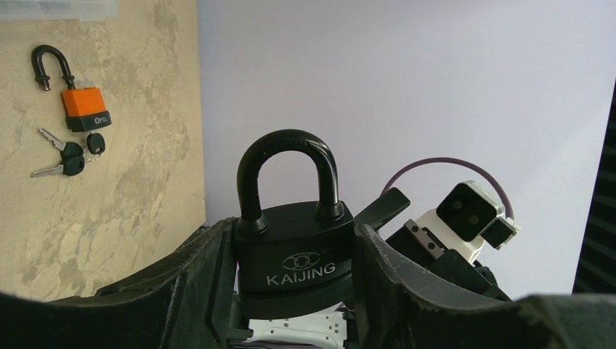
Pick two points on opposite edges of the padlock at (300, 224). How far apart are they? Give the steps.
Physical size ≈ 5.0 cm
Opposite edges: (234, 224), (353, 224)
Apparent size = 353 − 234 = 119 px
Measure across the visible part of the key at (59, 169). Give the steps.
Physical size ≈ 5.2 cm
Opposite edges: (31, 176), (84, 163)
Apparent size = √((84 − 31)² + (176 − 163)²) = 55 px
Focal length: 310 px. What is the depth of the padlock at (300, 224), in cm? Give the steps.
Distance from the camera = focal length × physical size ÷ apparent size = 310 × 5.0 ÷ 119 = 13.0 cm
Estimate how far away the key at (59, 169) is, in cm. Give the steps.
Distance from the camera = focal length × physical size ÷ apparent size = 310 × 5.2 ÷ 55 = 29.3 cm
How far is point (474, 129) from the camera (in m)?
0.72
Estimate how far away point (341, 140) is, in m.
0.74
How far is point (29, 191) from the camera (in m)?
0.28
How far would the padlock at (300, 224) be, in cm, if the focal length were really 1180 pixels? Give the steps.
Distance from the camera = focal length × physical size ÷ apparent size = 1180 × 5.0 ÷ 119 = 49.6 cm
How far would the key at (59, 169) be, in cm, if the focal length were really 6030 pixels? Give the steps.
Distance from the camera = focal length × physical size ÷ apparent size = 6030 × 5.2 ÷ 55 = 570.1 cm
